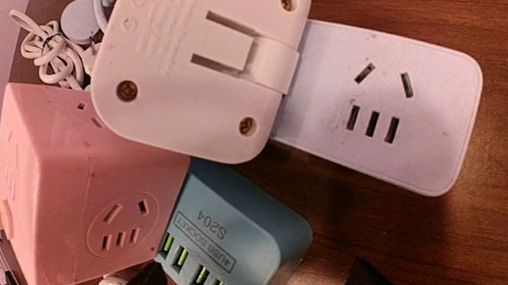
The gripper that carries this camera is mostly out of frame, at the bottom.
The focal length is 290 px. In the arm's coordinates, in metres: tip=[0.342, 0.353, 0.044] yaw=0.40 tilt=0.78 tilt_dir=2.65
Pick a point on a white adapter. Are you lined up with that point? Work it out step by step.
White adapter: pixel (201, 48)
Where the gripper would land, going straight down: (257, 279)
Error right in the picture ≈ 0.003 m
Error up in the picture ≈ 0.071 m
Picture right, in the arm's axes = (cos(yaw), sin(yaw)) = (cos(0.40), sin(0.40)) = (0.921, 0.389)
Picture up, in the arm's axes = (-sin(yaw), cos(yaw)) = (-0.389, 0.921)
Move = error right · picture right + error up · picture up = 0.003 · (0.921, 0.389) + 0.071 · (-0.389, 0.921) = (-0.025, 0.067) m
Target = tip + move = (0.342, 0.353) + (-0.025, 0.067) = (0.317, 0.420) m
Distance to move = √((-0.025)² + 0.067²) = 0.072 m
Lined up (within 0.02 m)? 0.072 ≥ 0.02, so no
